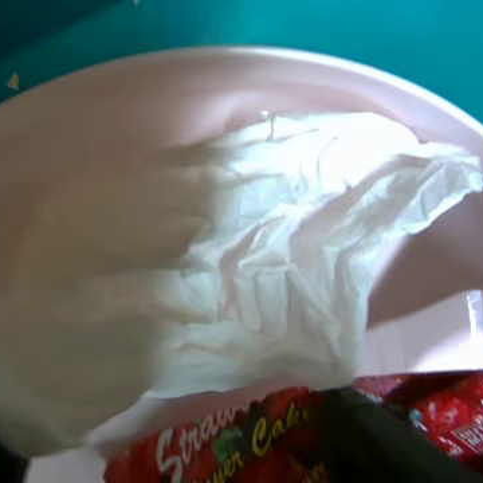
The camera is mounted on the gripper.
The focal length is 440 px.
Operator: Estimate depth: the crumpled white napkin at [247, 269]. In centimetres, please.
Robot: 9.5 cm
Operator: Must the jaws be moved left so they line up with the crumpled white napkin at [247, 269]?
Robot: nope
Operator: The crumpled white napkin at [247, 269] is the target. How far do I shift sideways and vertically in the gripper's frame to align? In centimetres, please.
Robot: 1.5 cm to the right and 2.5 cm up
